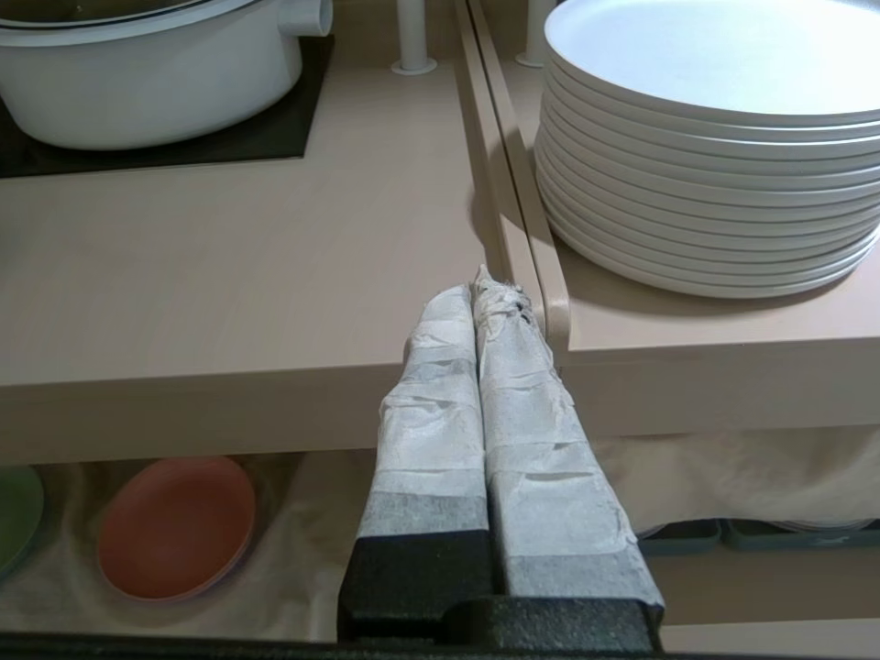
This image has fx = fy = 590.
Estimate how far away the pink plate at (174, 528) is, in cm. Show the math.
Actual size ≈ 18.9 cm
Endpoints: (102, 528), (252, 528)
Size in the image = 252 − 102 = 150 px
Depth = focal length × actual size ÷ size in the image = 590 × 18.9 ÷ 150 = 74.3 cm
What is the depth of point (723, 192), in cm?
31.3
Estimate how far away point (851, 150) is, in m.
0.291
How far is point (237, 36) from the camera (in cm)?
54.0
